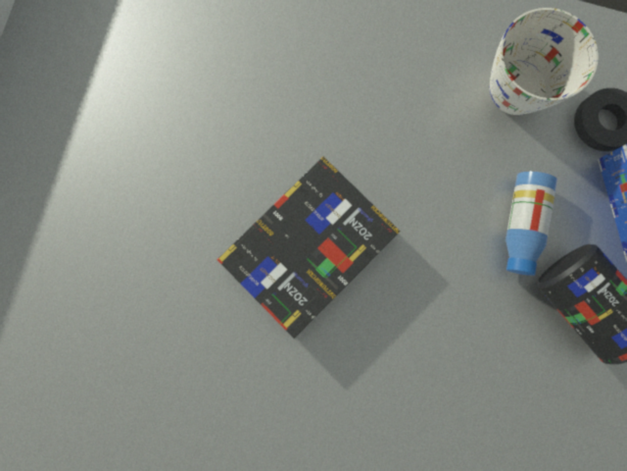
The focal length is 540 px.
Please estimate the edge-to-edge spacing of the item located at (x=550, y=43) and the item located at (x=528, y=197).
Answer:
~6.7 centimeters
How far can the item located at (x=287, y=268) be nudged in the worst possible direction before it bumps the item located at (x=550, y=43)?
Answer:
~18.5 centimeters
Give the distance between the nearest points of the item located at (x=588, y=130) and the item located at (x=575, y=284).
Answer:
~12.1 centimeters
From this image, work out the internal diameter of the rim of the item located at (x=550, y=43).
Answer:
~9.6 centimeters
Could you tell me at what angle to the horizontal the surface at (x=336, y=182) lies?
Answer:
~0 degrees
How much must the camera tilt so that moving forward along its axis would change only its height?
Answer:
~7 degrees
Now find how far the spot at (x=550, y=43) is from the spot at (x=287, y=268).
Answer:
~38.5 centimeters
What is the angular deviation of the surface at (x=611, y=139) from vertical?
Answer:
~90 degrees
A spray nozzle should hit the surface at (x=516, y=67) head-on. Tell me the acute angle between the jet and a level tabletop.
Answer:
~90 degrees
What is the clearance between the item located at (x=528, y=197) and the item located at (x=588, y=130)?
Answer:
~6.9 centimeters
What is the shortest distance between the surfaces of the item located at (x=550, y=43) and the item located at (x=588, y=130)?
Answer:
~3.7 centimeters
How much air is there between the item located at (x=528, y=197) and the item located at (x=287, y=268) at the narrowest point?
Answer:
~12.2 centimeters
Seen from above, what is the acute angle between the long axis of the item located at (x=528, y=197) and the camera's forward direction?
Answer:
~13 degrees
